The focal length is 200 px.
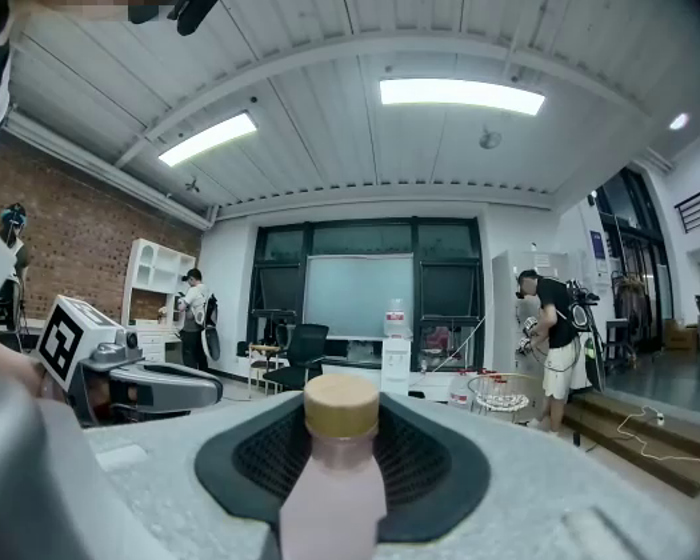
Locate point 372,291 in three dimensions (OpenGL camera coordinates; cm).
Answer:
(32.6, -16.1, -290.4)

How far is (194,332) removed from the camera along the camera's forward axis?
2.292m

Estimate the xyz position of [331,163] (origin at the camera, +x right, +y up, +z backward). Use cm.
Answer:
(-22.4, 144.0, -233.2)

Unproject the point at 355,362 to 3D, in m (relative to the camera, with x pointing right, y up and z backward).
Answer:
(0.077, -1.153, -2.717)

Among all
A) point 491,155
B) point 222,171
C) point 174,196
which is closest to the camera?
point 491,155

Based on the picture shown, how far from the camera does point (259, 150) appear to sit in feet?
6.717

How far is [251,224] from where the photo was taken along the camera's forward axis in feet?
10.525

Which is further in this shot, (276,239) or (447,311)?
(276,239)

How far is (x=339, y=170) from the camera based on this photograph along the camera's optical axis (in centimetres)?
244.6

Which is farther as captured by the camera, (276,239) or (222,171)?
(276,239)

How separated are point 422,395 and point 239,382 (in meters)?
2.528

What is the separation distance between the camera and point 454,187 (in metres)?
2.534

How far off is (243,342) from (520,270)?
3.824 metres

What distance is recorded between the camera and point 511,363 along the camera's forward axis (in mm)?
1671

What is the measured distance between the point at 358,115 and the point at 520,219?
8.268 feet

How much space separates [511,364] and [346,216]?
2886 mm

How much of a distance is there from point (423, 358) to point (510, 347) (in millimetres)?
1133

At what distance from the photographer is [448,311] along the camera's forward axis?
2.639 meters

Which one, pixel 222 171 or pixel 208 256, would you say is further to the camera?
pixel 208 256

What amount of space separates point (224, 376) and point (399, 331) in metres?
2.733

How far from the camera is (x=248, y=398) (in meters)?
2.097

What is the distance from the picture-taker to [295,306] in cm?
301.8

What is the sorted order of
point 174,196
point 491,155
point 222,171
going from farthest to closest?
point 174,196
point 222,171
point 491,155
